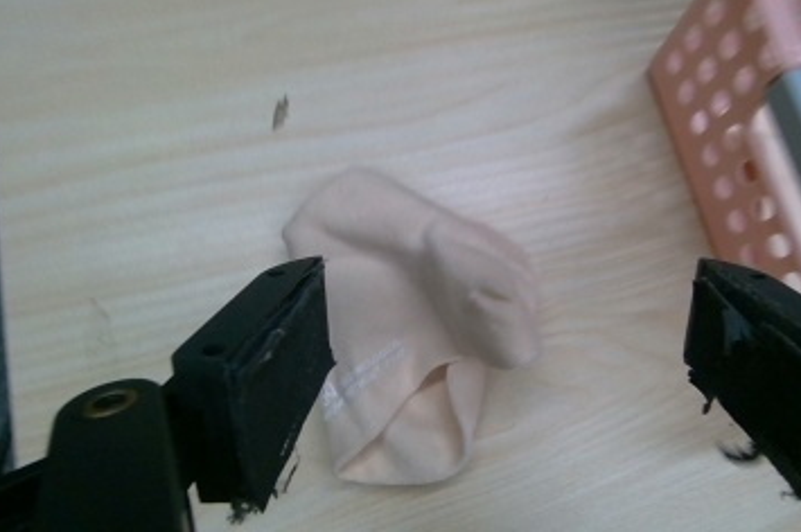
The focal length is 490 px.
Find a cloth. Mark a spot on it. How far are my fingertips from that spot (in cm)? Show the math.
Where the fingertips would meet: pixel (508, 294), depth ≈ 11.4 cm
Cloth: pixel (432, 341), depth ≈ 19.2 cm
Forward = object depth - fingertip depth = 19.2 - 11.4 = 7.8 cm
Right of the fingertips ≈ -2.3 cm
Down from the fingertips ≈ 2.4 cm
Distance = sqrt(forward^2 + right^2 + down^2) = sqrt(7.8^2 + (-2.3)^2 + 2.4^2) = 8.5 cm
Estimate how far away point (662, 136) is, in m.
0.230
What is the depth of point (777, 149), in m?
0.175
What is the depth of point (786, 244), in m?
0.182
